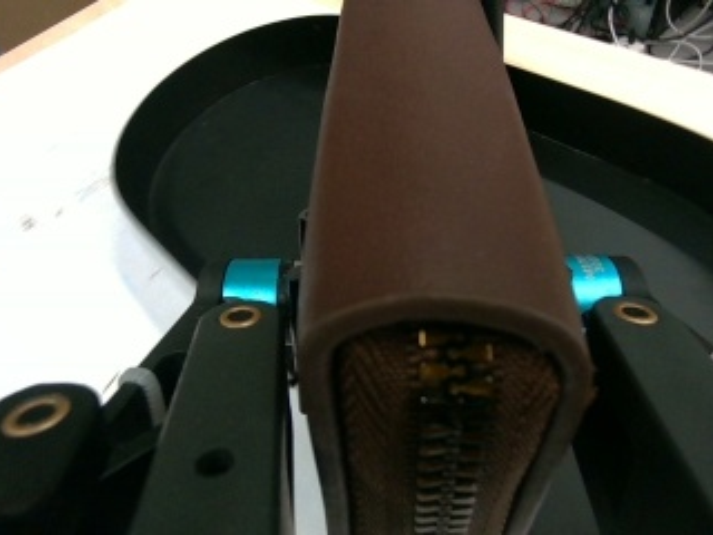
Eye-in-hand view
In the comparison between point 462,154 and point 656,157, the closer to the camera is point 462,154.
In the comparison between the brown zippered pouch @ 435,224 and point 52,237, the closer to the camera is the brown zippered pouch @ 435,224.
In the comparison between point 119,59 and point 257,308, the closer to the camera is point 257,308.
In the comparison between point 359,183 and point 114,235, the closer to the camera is point 359,183.
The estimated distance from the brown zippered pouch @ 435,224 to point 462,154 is 1.6 centimeters.
